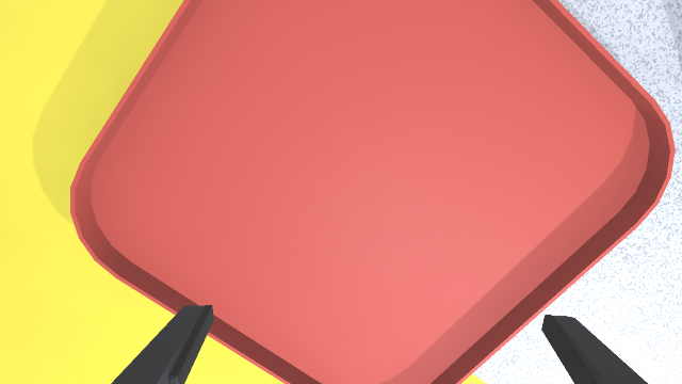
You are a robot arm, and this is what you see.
Q1. I'm checking: the tray near (x=370, y=178) further than 14 inches from the camera? (Y/N)
A1. N

Q2. What's the z-distance of the surface at (x=646, y=105) from the camera?
A2. around 8.2 inches

Q3. What's the depth of the surface at (x=428, y=382) in this frame?
A3. around 10.8 inches

Q4. Estimate depth: the surface at (x=627, y=110).
A4. around 8.6 inches

